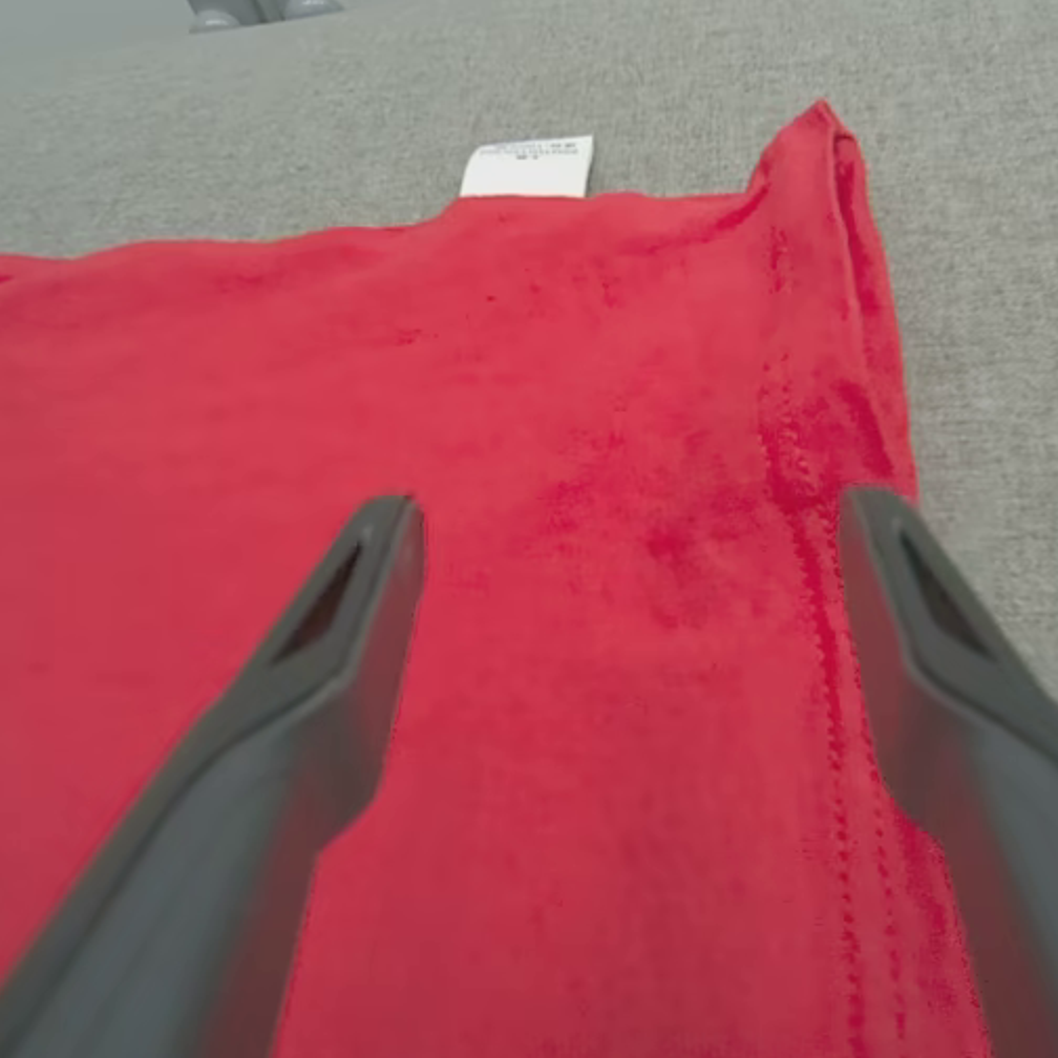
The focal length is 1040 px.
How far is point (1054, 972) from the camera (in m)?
0.062
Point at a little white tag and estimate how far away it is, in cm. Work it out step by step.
Position in the image: (530, 164)
Edges: (467, 165), (590, 165)
Apparent size = 590 − 467 = 123 px
True size ≈ 2.8 cm
Distance from the camera = focal length × true size / apparent size = 1040 × 2.8 / 123 = 23.7 cm
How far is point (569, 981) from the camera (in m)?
0.123
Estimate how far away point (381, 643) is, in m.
0.090
